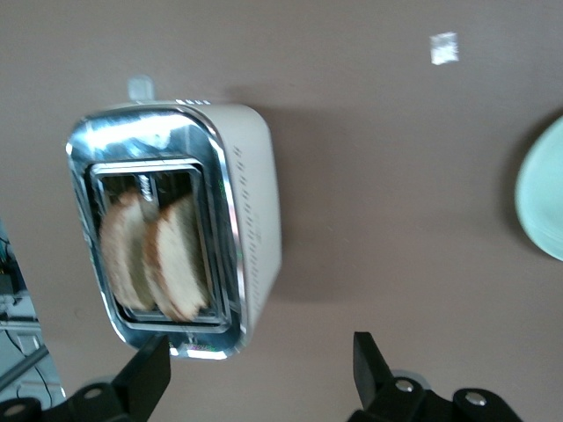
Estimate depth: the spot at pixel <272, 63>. 41.8 cm.
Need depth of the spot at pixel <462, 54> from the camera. 37.9 cm.
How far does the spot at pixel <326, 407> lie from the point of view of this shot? 57.2 cm.
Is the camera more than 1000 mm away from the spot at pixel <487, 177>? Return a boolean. False
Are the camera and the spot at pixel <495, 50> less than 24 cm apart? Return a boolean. False
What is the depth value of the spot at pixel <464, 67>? 38.2 cm.
